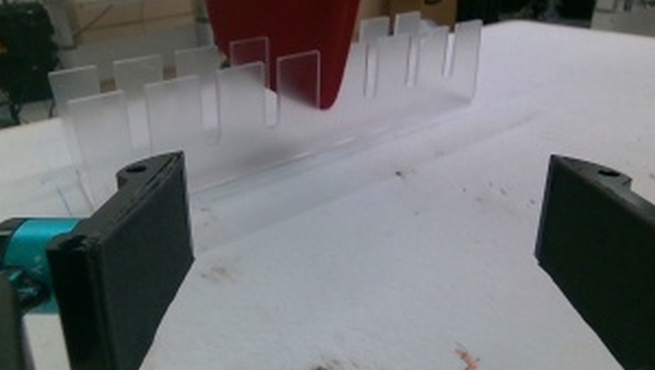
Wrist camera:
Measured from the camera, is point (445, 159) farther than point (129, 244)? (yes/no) yes
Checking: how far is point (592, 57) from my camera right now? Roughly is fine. ~506 mm
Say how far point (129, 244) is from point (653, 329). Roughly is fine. ~80 mm
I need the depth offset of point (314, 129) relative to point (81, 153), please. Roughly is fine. ~80 mm
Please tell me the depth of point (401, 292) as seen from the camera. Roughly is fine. ~198 mm
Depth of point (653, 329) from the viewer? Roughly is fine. ~72 mm
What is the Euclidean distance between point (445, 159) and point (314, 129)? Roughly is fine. ~86 mm
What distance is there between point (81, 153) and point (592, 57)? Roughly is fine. ~508 mm
